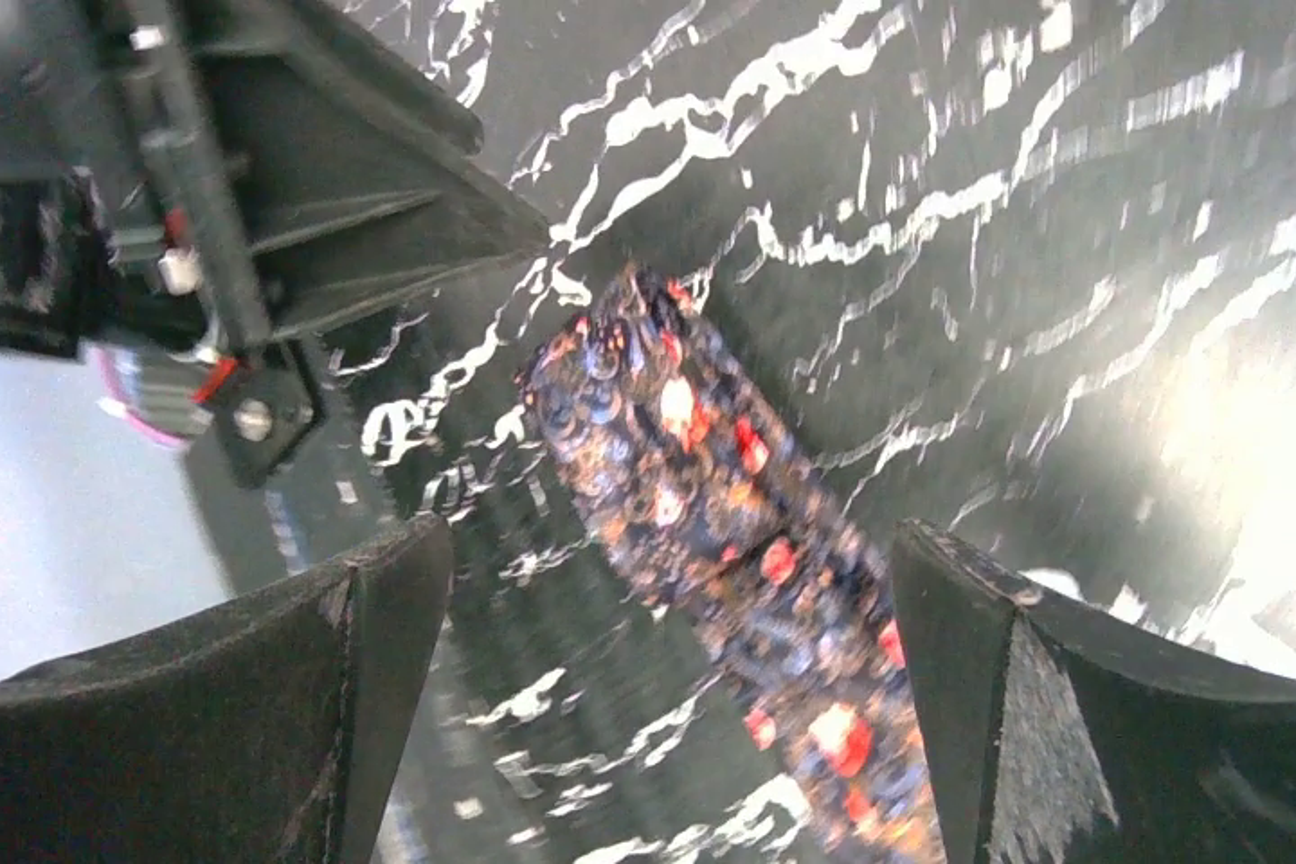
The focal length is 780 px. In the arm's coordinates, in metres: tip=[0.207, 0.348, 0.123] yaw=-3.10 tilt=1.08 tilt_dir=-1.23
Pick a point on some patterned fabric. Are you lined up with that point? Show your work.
Patterned fabric: at (724, 531)
Where the gripper would land if lowered vertically: (839, 534)
Error right in the image ≈ -0.025 m
Error up in the image ≈ 0.001 m
Image right, in the arm's axes = (cos(yaw), sin(yaw)) = (cos(-3.10), sin(-3.10)) = (-0.999, -0.042)
Image up, in the arm's axes = (-sin(yaw), cos(yaw)) = (0.042, -0.999)
Move = error right × image right + error up × image up = -0.025 × (-0.999, -0.042) + 0.001 × (0.042, -0.999) = (0.025, 0.000) m
Target = tip + move = (0.207, 0.348) + (0.025, 0.000) = (0.232, 0.348) m
Length of the move = √(0.025² + 0.000²) = 0.025 m
Lined up (within 0.02 m)? 0.025 ≥ 0.02, so no
